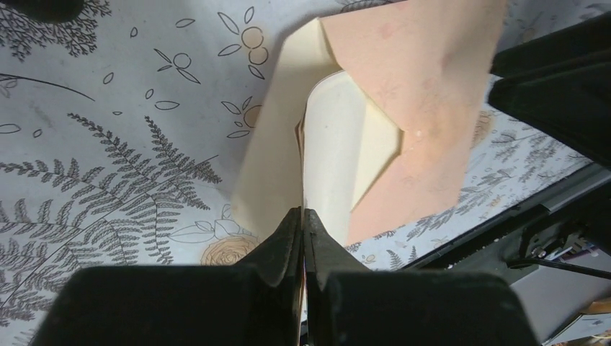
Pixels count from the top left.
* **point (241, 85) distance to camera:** 5.7 inches
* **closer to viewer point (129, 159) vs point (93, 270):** point (93, 270)
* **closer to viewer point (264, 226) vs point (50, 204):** point (50, 204)
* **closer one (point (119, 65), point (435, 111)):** point (119, 65)
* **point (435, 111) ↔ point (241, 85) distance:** 4.7 inches
